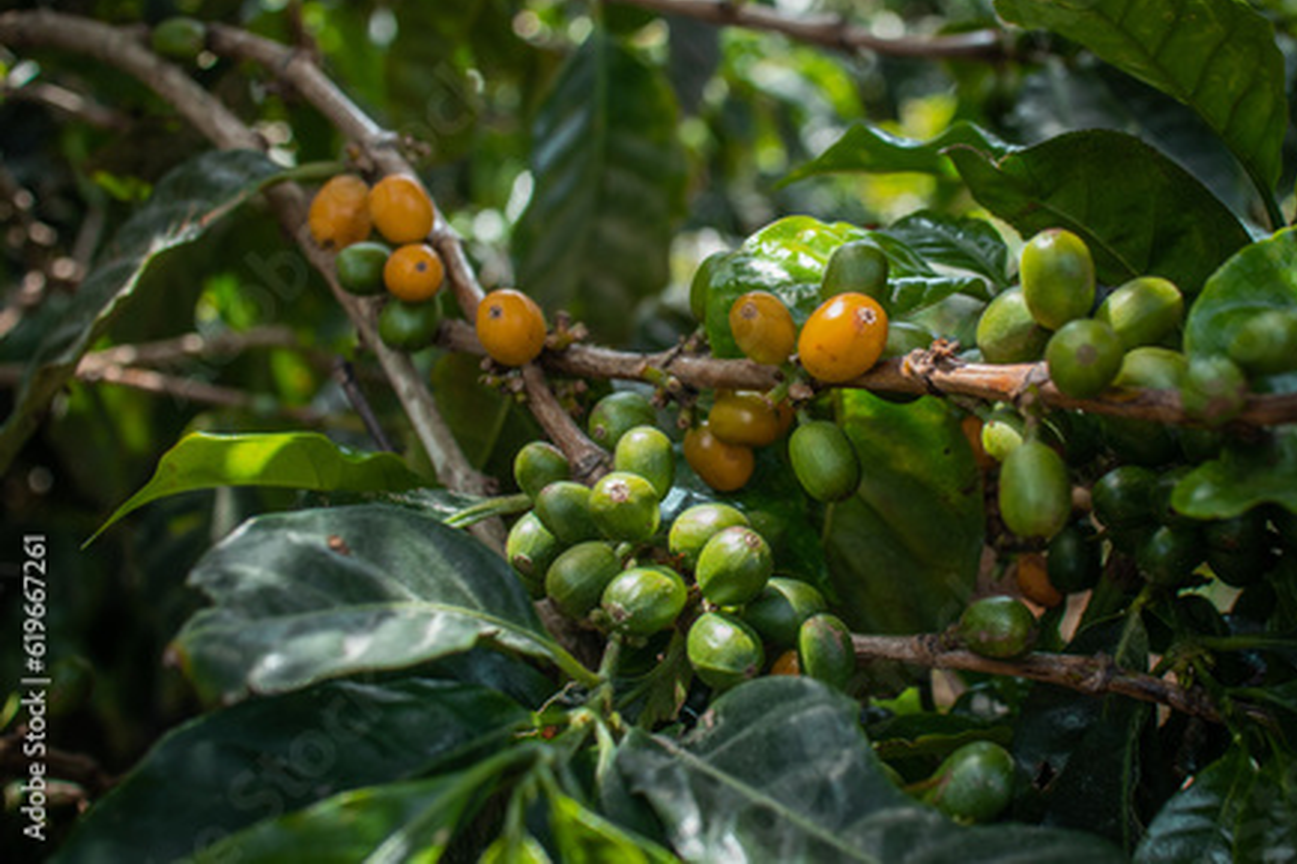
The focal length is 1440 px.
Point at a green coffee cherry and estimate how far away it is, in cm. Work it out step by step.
Position in the image: (1035, 491)
Edges: (1032, 443), (1038, 536)
Size in pixels = √((1038 - 1032)² + (536 - 443)²) = 93 px
Real size ≈ 1.5 cm
Depth = focal length × real size / size in pixels = 1440 × 1.5 / 93 = 23.2 cm
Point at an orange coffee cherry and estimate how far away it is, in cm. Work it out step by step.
Position in the image: (844, 339)
Edges: (808, 372), (877, 303)
Size in pixels = √((877 - 808)² + (372 - 303)²) = 98 px
Real size ≈ 1.7 cm
Depth = focal length × real size / size in pixels = 1440 × 1.7 / 98 = 25.0 cm
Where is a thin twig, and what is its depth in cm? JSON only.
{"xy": [990, 387], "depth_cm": 24.1}
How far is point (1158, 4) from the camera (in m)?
0.307
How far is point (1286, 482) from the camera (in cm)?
21.3
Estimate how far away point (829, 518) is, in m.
0.308
